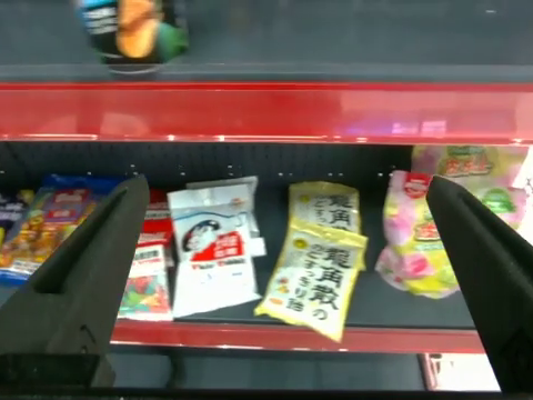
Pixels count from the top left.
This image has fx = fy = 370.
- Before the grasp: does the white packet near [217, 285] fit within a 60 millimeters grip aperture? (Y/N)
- N
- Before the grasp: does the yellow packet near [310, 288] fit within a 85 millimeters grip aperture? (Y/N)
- N
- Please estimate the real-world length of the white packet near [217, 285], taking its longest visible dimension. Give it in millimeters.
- about 213 millimeters
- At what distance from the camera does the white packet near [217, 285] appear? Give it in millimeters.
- about 585 millimeters
